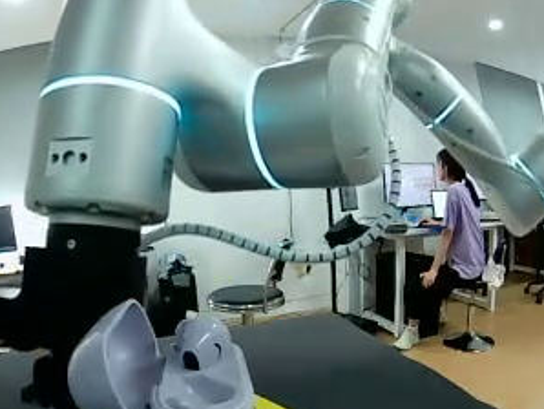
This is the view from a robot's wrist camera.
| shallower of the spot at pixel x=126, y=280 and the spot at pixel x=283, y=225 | spot at pixel x=126, y=280 |
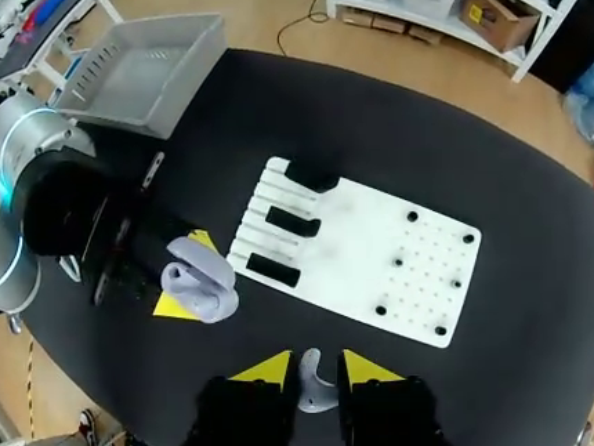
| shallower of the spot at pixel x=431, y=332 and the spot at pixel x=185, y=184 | spot at pixel x=431, y=332 |
